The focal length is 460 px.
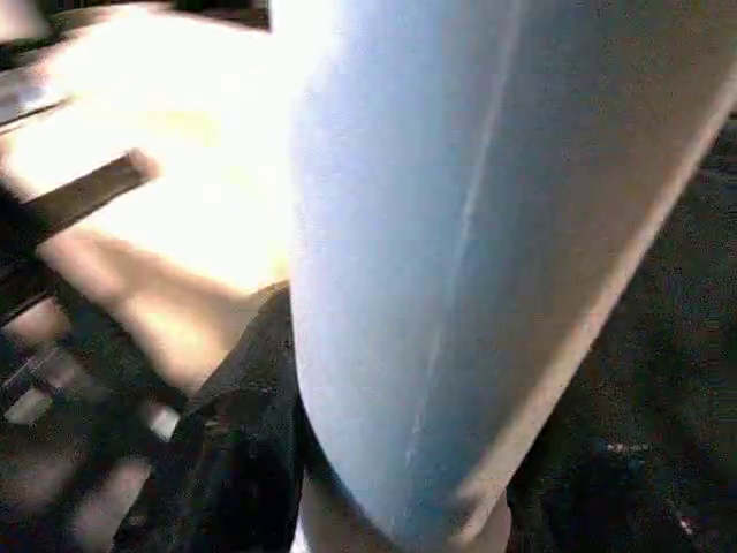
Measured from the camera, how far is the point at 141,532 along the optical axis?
50 mm

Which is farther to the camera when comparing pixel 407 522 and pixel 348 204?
pixel 407 522

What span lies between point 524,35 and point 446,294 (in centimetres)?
2.5

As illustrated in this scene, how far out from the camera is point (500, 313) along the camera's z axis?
50 mm

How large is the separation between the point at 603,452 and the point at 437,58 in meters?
0.056

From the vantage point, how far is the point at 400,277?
0.050 metres

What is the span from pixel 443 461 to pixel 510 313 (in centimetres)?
2.7

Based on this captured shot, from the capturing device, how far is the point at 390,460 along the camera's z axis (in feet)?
0.218

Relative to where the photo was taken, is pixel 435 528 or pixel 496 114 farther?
pixel 435 528

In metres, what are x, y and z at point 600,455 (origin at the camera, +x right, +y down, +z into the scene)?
(0.032, 0.024, 0.062)

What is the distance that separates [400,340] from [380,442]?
0.064 ft

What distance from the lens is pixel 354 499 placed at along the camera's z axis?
7.5 centimetres

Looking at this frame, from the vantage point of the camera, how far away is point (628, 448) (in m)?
0.061

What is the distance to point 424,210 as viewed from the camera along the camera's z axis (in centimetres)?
4.5

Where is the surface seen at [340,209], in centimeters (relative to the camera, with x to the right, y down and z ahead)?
(-0.3, -0.8, 4.9)

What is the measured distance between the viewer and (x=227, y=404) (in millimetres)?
66

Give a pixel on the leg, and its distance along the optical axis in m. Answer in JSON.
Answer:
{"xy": [460, 232], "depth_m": 0.045}

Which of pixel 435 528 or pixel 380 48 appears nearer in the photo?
pixel 380 48
